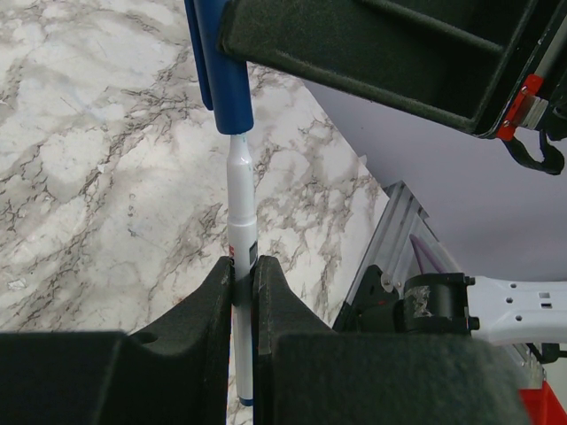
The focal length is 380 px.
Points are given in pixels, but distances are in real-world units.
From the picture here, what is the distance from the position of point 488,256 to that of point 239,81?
2.459ft

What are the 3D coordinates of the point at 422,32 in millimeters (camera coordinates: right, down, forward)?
(39, -51, 110)

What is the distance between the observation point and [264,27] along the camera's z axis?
9.6 centimetres

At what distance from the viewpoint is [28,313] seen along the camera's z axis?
26.9 cm

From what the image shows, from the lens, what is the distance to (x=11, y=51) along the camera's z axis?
1.060ft

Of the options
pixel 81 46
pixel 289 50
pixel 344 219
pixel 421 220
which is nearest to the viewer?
pixel 289 50

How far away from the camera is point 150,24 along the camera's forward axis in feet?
1.451

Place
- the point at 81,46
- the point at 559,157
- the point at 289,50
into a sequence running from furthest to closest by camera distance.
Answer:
the point at 81,46 > the point at 559,157 > the point at 289,50

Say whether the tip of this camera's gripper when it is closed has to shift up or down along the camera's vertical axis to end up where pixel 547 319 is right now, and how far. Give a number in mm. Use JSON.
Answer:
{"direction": "down", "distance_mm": 78}

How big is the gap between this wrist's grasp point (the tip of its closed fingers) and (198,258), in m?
0.247

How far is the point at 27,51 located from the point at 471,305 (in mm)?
486

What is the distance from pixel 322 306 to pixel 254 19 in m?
0.421

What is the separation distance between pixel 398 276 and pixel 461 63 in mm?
531

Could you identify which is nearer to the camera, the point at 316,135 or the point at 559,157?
the point at 559,157

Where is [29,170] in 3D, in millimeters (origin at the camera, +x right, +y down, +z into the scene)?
(-207, -34, 302)

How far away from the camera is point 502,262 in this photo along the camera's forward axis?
72.4 centimetres

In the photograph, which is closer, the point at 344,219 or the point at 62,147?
the point at 62,147

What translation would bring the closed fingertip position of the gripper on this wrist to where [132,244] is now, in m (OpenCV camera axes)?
(-0.122, 0.009, 0.192)

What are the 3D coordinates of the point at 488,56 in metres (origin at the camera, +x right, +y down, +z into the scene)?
(0.059, -0.045, 0.113)

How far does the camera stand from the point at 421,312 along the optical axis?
0.413 metres

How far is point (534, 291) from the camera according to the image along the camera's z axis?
1.242ft

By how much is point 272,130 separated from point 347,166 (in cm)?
15.8

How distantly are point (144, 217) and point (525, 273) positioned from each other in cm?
68.5

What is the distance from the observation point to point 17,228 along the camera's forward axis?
0.925ft

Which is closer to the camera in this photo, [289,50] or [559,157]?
[289,50]

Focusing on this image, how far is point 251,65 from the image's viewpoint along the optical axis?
54.6 cm

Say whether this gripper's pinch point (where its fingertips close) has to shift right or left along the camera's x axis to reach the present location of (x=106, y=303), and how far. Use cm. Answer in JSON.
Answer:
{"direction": "left", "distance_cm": 13.2}
